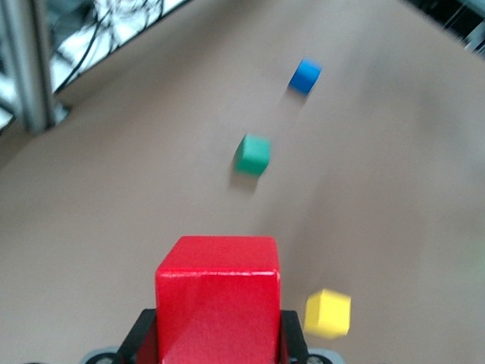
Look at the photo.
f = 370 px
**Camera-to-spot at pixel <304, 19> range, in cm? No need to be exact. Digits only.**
104

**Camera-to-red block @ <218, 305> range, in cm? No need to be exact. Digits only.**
14

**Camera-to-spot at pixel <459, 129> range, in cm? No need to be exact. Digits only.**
104

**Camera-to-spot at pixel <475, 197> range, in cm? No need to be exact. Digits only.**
89

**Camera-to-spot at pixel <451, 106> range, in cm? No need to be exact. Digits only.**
109

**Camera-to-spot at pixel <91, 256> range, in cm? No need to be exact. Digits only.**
51

